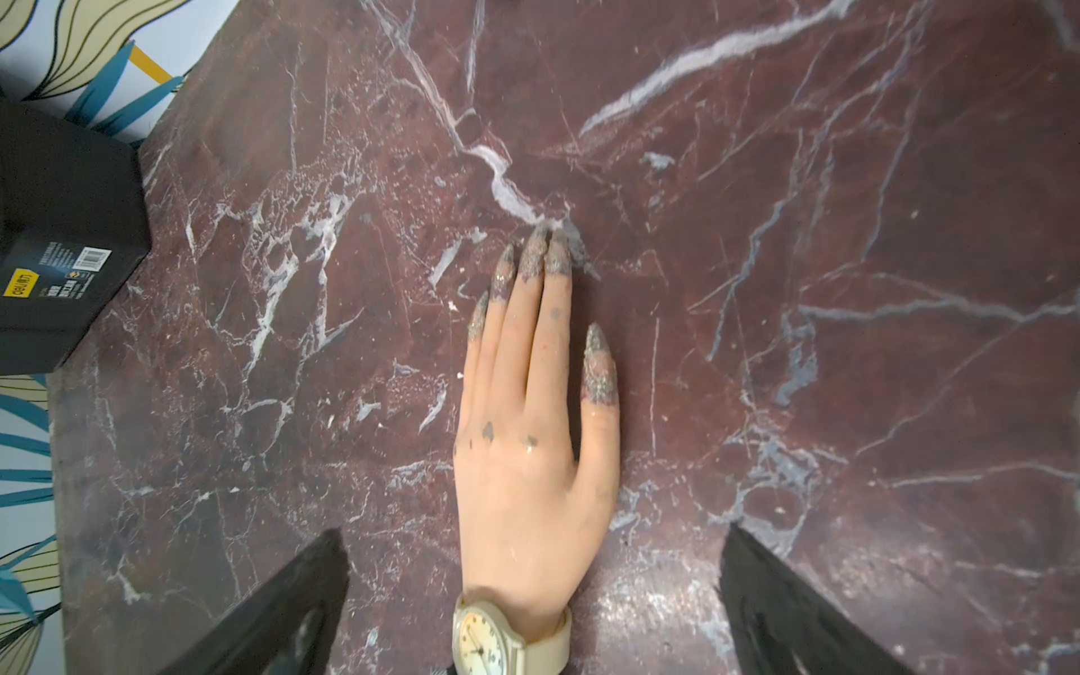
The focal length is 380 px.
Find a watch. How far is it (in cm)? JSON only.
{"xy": [493, 650], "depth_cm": 15.6}
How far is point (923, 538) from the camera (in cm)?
13.7
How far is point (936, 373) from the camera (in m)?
0.137
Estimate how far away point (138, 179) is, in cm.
44.6
